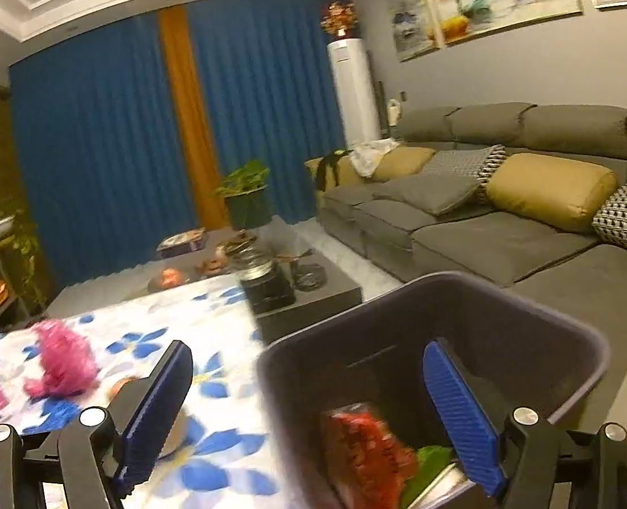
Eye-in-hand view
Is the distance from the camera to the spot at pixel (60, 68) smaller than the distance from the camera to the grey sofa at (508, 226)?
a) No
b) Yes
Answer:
a)
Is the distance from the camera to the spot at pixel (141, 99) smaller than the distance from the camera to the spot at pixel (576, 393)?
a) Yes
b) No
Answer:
b)
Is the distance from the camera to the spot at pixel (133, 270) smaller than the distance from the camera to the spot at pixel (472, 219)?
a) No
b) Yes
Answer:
a)
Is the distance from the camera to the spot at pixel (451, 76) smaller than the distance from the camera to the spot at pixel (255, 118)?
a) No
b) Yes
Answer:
b)
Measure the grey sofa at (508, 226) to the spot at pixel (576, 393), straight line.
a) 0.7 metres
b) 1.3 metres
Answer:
b)
